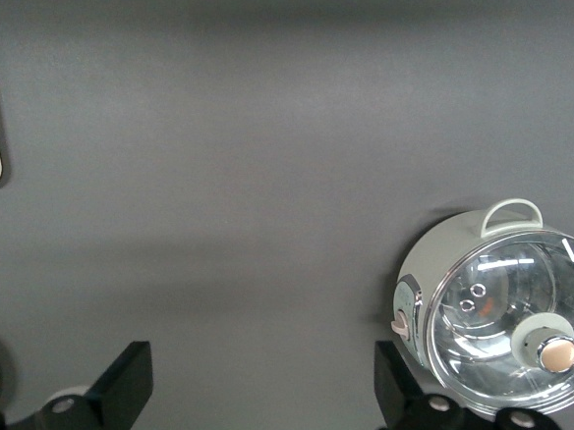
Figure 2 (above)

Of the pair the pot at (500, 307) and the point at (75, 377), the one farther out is the point at (75, 377).
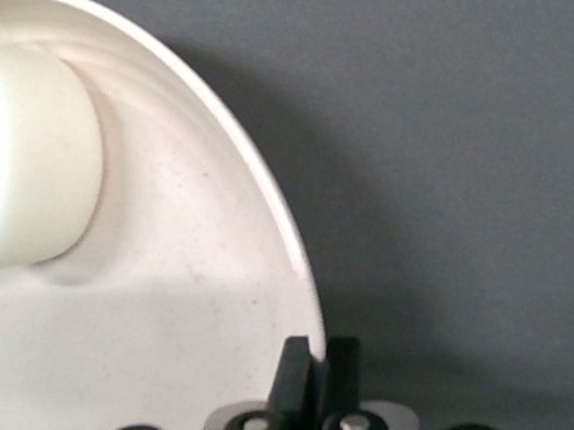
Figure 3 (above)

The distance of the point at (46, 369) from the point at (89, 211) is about 54mm.
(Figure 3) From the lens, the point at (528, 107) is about 172mm away.
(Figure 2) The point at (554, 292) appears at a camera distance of 491mm.
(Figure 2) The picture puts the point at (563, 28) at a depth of 508mm.
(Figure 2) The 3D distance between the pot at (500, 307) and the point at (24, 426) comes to 551mm.
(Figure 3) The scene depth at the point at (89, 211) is 185mm.
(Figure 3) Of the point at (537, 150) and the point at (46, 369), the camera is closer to the point at (537, 150).
